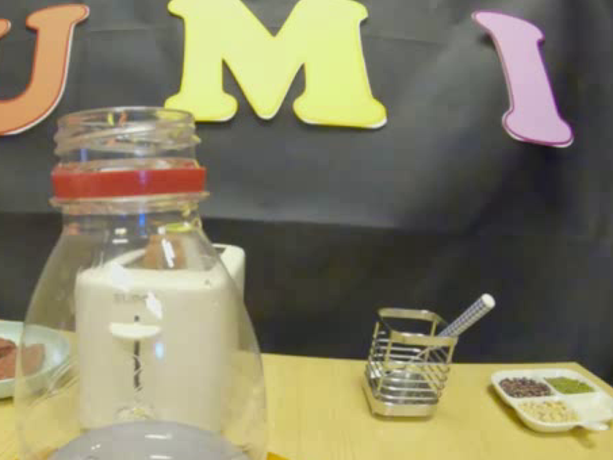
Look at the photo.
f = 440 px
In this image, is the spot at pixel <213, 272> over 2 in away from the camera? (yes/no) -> Yes.
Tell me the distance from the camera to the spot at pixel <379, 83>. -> 25.9 in.
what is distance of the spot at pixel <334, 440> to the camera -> 13.3 in.
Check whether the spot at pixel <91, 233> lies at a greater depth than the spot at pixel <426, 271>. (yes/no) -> No.
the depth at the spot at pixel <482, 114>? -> 26.0 in.
